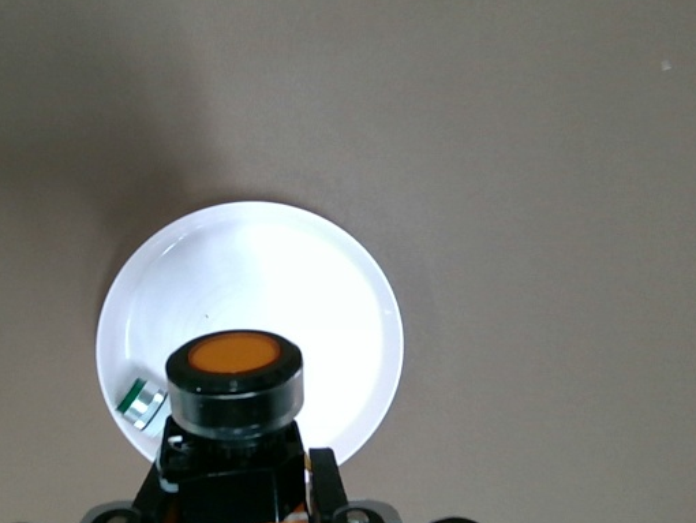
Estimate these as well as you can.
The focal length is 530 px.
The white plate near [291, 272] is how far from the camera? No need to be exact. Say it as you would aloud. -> Three hundred twenty-three millimetres
